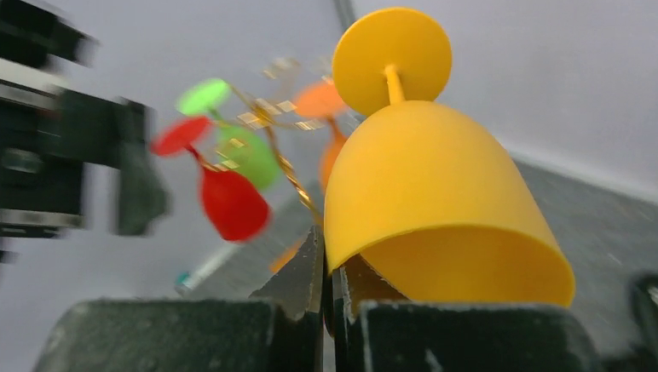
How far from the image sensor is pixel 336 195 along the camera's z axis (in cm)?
12.3

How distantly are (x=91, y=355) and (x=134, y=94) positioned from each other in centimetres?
70.3

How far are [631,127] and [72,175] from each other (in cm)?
69.2

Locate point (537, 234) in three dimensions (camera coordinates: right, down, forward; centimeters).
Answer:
(5.4, 1.3, 9.4)

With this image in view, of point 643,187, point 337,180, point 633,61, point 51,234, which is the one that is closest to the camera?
point 337,180

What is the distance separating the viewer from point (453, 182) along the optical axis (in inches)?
3.90

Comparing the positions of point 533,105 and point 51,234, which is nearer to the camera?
point 51,234

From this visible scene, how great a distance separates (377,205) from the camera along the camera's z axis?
0.333 feet

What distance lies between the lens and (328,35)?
2.739ft

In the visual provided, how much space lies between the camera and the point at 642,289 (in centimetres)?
42.3

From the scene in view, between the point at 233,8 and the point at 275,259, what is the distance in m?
0.479

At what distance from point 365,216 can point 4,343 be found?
849mm

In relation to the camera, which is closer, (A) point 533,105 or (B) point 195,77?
(A) point 533,105

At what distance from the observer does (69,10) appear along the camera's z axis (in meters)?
0.544

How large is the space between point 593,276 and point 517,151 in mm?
283

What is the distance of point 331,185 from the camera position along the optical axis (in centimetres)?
13.2

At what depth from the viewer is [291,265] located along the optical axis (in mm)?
101

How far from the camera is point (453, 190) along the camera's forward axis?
0.317 feet

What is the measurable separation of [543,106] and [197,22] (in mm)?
622

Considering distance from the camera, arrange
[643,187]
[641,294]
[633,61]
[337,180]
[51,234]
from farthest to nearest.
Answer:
[643,187]
[633,61]
[641,294]
[51,234]
[337,180]

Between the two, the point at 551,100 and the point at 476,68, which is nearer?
the point at 551,100

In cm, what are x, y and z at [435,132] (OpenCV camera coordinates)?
(3.4, -1.7, 11.8)

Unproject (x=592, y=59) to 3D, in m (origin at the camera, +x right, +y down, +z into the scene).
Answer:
(0.377, -0.182, 0.520)
